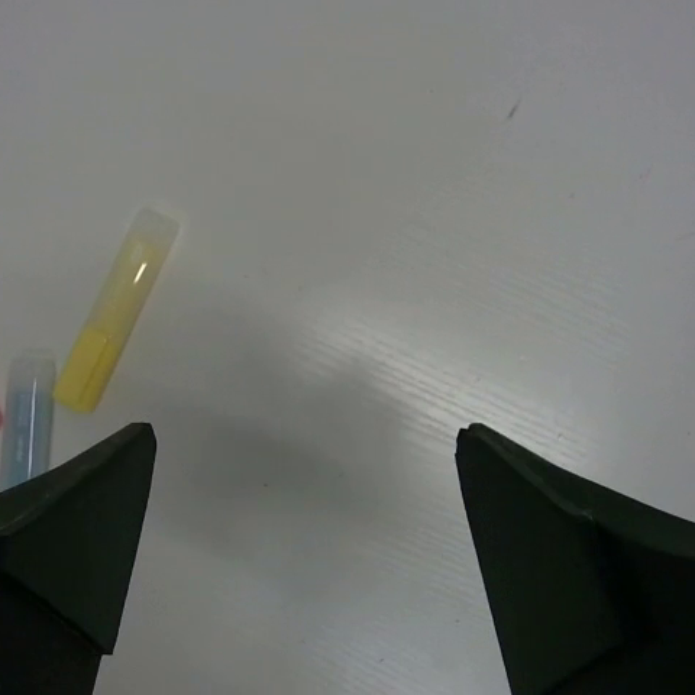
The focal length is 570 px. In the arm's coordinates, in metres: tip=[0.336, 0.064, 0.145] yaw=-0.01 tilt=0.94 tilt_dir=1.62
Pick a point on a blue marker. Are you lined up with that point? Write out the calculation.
Blue marker: pixel (32, 375)
Spot straight below the gripper: (330, 419)
Gap right in the image ≈ -0.164 m
Gap up in the image ≈ 0.024 m
Image right, in the arm's axes = (cos(yaw), sin(yaw)) = (cos(-0.01), sin(-0.01)) = (1.000, -0.010)
Image up, in the arm's axes = (-sin(yaw), cos(yaw)) = (0.010, 1.000)
Move = gap right · image right + gap up · image up = -0.164 · (1.000, -0.010) + 0.024 · (0.010, 1.000) = (-0.164, 0.026) m
Goal = tip + move = (0.336, 0.064) + (-0.164, 0.026) = (0.172, 0.090) m
Length of the move = √((-0.164)² + 0.026²) = 0.166 m
Lined up (within 0.02 m)? 0.166 ≥ 0.02, so no
